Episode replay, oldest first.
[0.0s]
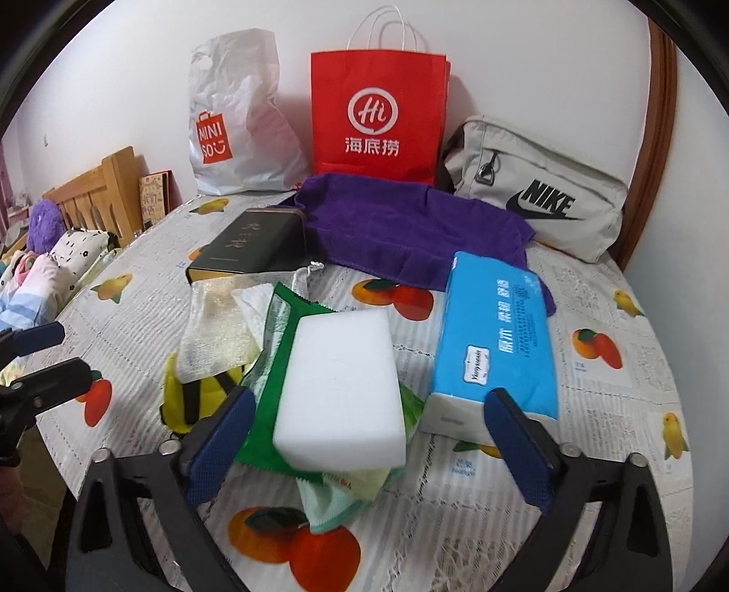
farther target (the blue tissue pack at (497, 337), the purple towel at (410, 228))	the purple towel
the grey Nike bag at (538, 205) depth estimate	37 centimetres
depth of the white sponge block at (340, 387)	11 centimetres
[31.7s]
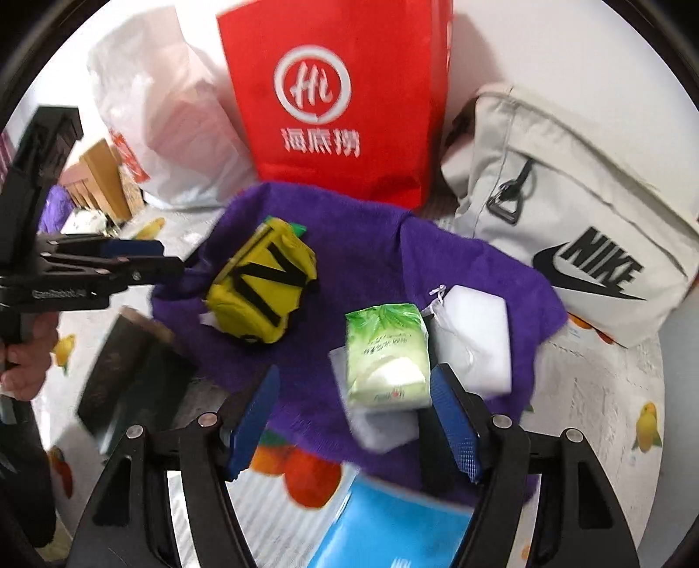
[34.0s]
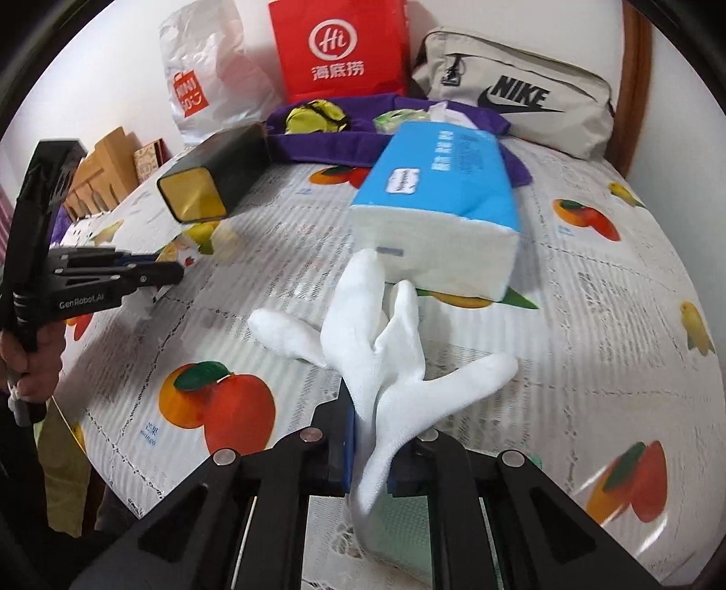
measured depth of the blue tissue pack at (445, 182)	13 centimetres
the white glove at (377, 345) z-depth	11 centimetres
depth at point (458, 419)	12 centimetres
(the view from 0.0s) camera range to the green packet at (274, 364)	14 centimetres
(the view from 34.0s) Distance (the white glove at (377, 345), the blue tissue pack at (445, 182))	9 centimetres
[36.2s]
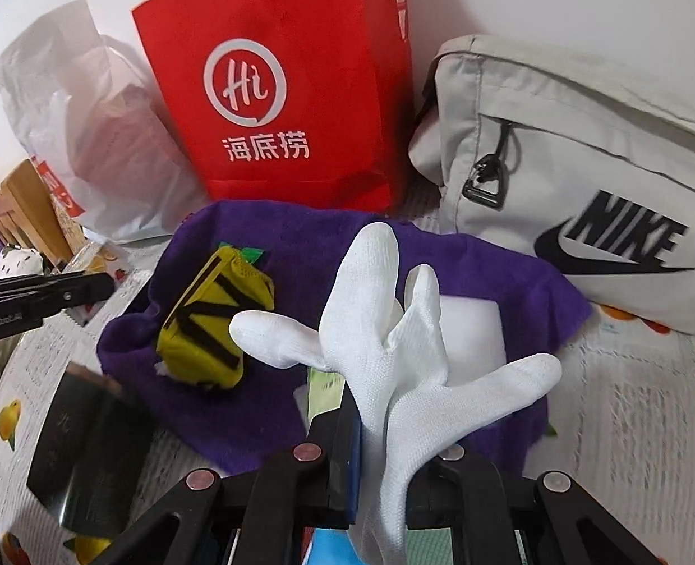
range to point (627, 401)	18 centimetres
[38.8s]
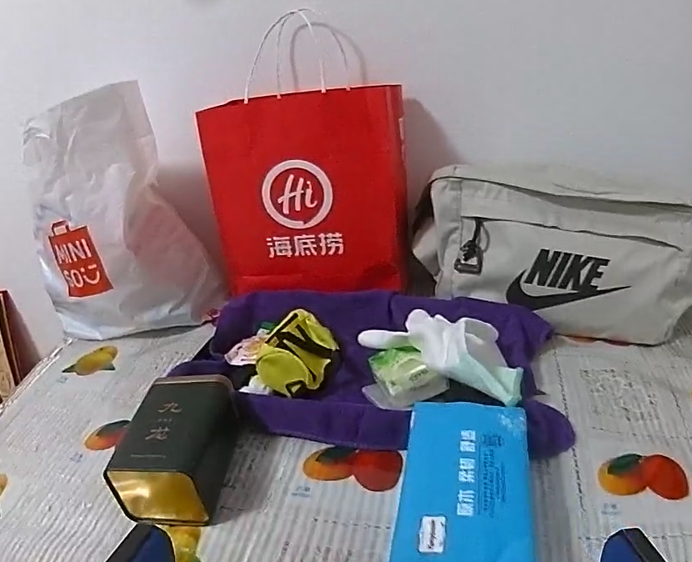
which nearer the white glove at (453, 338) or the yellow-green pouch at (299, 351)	the white glove
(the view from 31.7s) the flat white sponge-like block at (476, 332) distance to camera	18 centimetres
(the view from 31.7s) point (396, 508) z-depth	10 centimetres
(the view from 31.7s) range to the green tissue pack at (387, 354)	17 centimetres
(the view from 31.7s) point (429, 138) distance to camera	22 centimetres
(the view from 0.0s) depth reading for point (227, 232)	25 centimetres
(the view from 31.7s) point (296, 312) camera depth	23 centimetres
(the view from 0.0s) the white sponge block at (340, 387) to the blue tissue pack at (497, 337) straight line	12 centimetres
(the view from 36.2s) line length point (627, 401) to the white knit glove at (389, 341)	21 centimetres
